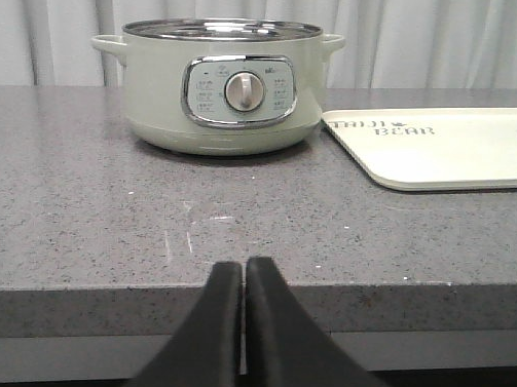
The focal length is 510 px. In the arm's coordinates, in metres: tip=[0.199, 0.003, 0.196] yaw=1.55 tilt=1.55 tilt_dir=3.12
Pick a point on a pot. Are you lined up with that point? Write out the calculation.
Pot: at (216, 86)
Spot straight below the gripper: below the image
Error right in the image ≈ -0.017 m
Error up in the image ≈ 0.401 m
Image right, in the arm's axes = (cos(yaw), sin(yaw)) = (cos(1.55), sin(1.55)) = (0.021, 1.000)
Image up, in the arm's axes = (-sin(yaw), cos(yaw)) = (-1.000, 0.021)
Move = error right · image right + error up · image up = -0.017 · (0.021, 1.000) + 0.401 · (-1.000, 0.021) = (-0.401, -0.009) m
New position = tip + move = (0.199, 0.003) + (-0.401, -0.009) = (-0.202, -0.006) m
Length of the move = √((-0.401)² + (-0.009)²) = 0.401 m
Lined up (within 0.02 m)? 0.401 ≥ 0.02, so no
